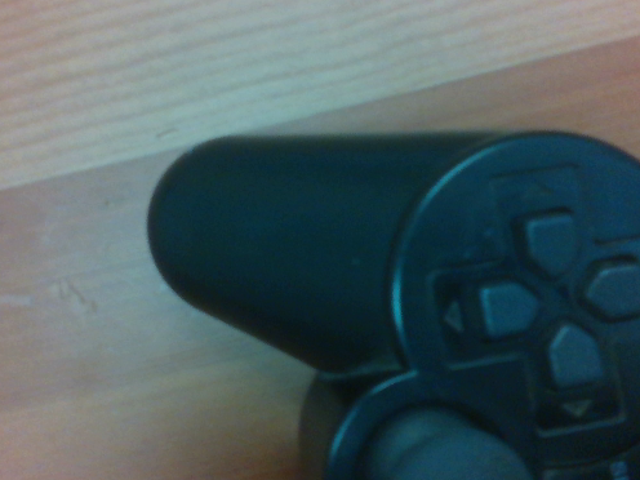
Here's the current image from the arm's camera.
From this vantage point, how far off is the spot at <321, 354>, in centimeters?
11.9 centimeters

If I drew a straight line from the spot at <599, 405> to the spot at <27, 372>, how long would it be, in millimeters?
106 millimeters

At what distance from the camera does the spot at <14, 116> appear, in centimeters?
15.4 centimeters

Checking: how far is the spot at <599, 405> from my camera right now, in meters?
0.109 meters

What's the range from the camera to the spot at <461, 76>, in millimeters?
152 millimeters

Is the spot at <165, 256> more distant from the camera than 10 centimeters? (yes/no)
yes

